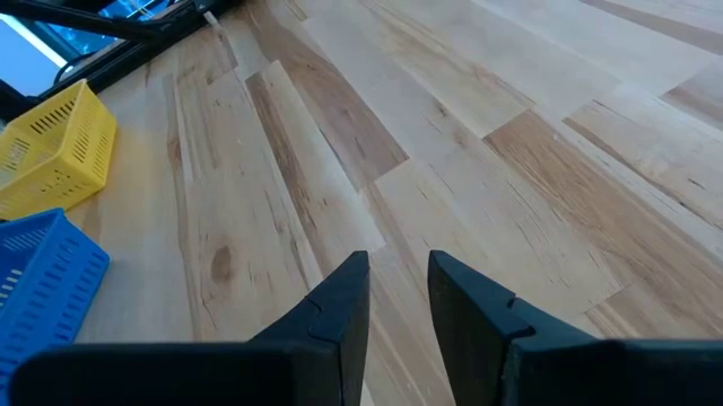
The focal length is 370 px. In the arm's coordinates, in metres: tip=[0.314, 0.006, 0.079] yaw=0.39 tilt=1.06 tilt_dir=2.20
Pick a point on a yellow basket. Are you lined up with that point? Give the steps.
Yellow basket: at (41, 165)
Spot straight below the gripper: (462, 349)
Gap right in the image ≈ -0.334 m
Gap up in the image ≈ 0.172 m
Image right, in the arm's axes = (cos(yaw), sin(yaw)) = (cos(0.39), sin(0.39)) = (0.925, 0.380)
Image up, in the arm's axes = (-sin(yaw), cos(yaw)) = (-0.380, 0.925)
Move = gap right × image right + gap up × image up = -0.334 × (0.925, 0.380) + 0.172 × (-0.380, 0.925) = (-0.374, 0.032) m
New position = tip + move = (0.314, 0.006) + (-0.374, 0.032) = (-0.060, 0.038) m
Distance to move = √((-0.374)² + 0.032²) = 0.375 m
Lined up (within 0.02 m)? 0.375 ≥ 0.02, so no
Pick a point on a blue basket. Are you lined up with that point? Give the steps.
Blue basket: at (53, 263)
Spot straight below the gripper: (462, 349)
Gap right in the image ≈ -0.271 m
Gap up in the image ≈ 0.072 m
Image right, in the arm's axes = (cos(yaw), sin(yaw)) = (cos(0.39), sin(0.39)) = (0.925, 0.380)
Image up, in the arm's axes = (-sin(yaw), cos(yaw)) = (-0.380, 0.925)
Move = gap right × image right + gap up × image up = -0.271 × (0.925, 0.380) + 0.072 × (-0.380, 0.925) = (-0.278, -0.036) m
New position = tip + move = (0.314, 0.006) + (-0.278, -0.036) = (0.036, -0.030) m
Distance to move = √((-0.278)² + (-0.036)²) = 0.280 m
Lined up (within 0.02 m)? 0.280 ≥ 0.02, so no
